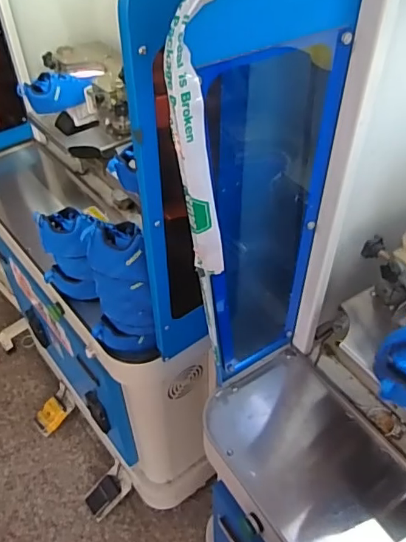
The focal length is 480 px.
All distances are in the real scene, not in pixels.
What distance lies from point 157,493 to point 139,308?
0.78m

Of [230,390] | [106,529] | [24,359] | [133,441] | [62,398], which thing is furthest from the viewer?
[24,359]

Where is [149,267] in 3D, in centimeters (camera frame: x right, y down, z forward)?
(-7.8, -0.5, 70.4)

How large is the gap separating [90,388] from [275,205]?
1.991 ft

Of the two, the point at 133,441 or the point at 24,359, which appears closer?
the point at 133,441

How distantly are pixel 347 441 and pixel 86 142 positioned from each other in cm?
85.9

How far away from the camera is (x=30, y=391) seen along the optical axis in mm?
1727

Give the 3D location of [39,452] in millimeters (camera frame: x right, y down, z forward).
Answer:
(-527, 587, 1558)

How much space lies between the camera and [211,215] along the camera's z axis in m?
0.50

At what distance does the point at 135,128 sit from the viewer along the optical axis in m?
0.54

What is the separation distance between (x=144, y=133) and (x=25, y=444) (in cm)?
135.7

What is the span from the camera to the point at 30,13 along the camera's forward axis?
1.16 metres

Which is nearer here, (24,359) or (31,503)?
(31,503)

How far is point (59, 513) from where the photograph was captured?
1432 millimetres

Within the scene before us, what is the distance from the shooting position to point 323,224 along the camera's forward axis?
65.1cm

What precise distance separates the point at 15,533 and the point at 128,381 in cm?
81.0

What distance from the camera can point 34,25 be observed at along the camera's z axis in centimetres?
117.8

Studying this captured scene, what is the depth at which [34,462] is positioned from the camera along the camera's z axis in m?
1.54

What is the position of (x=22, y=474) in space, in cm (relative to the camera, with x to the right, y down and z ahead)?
(-56.4, 63.6, 150.8)

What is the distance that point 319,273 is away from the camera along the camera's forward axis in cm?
71.4

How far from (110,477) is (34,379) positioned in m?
0.53

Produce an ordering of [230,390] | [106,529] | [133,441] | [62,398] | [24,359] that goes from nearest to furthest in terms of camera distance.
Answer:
[230,390]
[133,441]
[106,529]
[62,398]
[24,359]

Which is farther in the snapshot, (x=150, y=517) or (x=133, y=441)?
(x=150, y=517)
